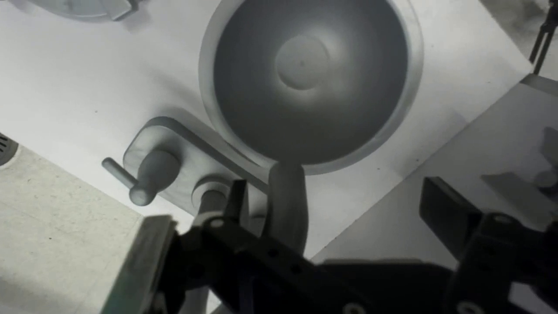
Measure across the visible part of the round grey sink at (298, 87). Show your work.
Physical size ≈ 16.9 cm
Edges: (199, 87), (417, 87)
Size in the image = 417 − 199 = 218 px
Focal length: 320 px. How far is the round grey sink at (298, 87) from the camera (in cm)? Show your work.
Distance from the camera = focal length × physical size / size in the image = 320 × 16.9 / 218 = 24.8 cm
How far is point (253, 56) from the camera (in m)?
0.254
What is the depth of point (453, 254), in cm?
13.7
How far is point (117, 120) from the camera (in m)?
0.273
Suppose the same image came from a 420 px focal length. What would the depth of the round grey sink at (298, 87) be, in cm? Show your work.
Distance from the camera = focal length × physical size / size in the image = 420 × 16.9 / 218 = 32.6 cm
